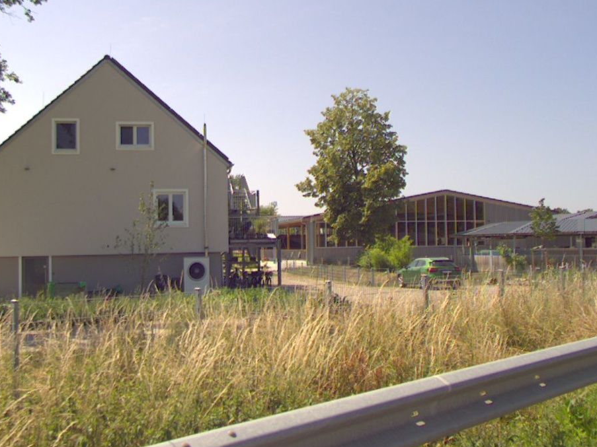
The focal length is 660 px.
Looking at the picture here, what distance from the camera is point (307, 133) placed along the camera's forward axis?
56.8 m

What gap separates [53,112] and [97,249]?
20.2 feet

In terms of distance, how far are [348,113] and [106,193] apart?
29981 millimetres

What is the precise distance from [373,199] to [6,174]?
103 ft

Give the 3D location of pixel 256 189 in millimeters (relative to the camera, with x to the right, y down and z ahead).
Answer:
(-2338, -1808, 36015)

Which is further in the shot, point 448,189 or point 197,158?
point 448,189

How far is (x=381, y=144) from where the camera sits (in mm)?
55176

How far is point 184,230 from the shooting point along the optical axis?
29068 mm

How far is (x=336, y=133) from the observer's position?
57.5 meters

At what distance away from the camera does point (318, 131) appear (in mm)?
58386

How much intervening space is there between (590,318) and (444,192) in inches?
2501

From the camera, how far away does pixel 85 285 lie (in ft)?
88.5

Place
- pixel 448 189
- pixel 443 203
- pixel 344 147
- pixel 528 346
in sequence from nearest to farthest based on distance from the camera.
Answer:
pixel 528 346 → pixel 344 147 → pixel 448 189 → pixel 443 203

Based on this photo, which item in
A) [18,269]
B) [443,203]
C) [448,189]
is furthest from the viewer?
[443,203]

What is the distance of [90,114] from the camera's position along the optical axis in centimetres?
2817

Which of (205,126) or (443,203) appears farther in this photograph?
(443,203)

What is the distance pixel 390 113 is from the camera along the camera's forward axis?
56143 millimetres

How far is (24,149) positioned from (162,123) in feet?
20.3

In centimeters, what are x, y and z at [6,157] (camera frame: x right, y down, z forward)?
(-1271, -279, 2721)

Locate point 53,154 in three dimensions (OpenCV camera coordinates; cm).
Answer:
(-1076, -291, 2770)

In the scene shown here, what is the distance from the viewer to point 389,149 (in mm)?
57016

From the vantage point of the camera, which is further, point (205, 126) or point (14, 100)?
point (205, 126)

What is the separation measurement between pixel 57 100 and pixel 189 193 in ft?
23.0
